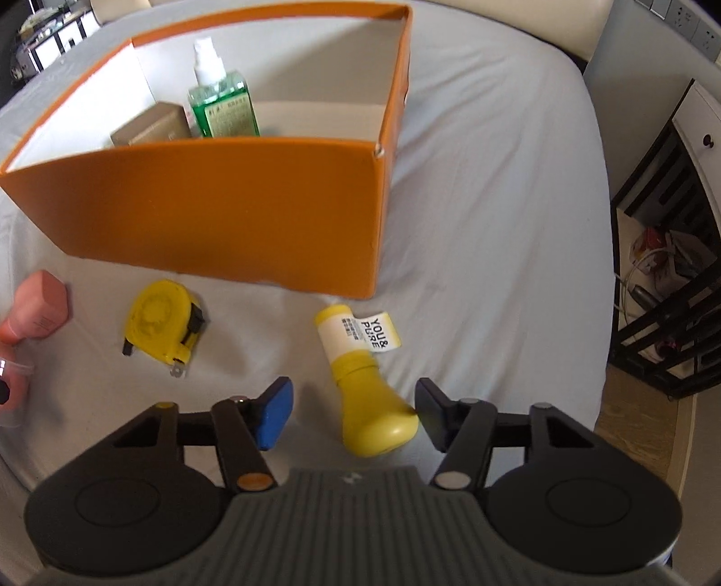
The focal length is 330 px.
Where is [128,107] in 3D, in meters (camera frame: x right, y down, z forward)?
(-0.248, -0.214, 0.260)

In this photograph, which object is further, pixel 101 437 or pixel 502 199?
pixel 502 199

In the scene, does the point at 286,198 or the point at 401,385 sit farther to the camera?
the point at 401,385

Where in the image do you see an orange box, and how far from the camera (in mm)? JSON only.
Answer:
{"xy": [225, 212], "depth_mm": 144}

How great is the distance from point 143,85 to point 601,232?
50.6 centimetres

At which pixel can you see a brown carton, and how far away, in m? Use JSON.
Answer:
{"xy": [153, 126], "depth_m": 0.206}

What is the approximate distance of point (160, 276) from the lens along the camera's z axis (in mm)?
215

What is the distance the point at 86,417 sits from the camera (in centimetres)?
17.2

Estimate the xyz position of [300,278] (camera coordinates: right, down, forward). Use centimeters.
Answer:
(-3.2, -1.4, 19.3)

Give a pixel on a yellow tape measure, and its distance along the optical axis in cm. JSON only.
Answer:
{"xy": [162, 320], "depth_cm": 18.3}

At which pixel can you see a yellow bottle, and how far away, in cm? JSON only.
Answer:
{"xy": [365, 397], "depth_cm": 15.4}

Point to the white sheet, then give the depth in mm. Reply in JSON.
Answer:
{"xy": [487, 226], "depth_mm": 235}

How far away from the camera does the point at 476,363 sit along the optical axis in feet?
0.63

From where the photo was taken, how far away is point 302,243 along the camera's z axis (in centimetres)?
15.9

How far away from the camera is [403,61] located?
0.503ft

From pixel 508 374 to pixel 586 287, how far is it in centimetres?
10.9

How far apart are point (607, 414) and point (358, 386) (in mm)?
788

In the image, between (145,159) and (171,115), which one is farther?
(171,115)

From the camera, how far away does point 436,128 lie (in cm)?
28.4

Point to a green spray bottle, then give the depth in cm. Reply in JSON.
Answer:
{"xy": [221, 99], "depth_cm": 20.4}

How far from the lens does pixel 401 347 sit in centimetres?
19.5

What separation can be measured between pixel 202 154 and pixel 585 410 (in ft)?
0.87

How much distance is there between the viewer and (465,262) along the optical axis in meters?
0.22
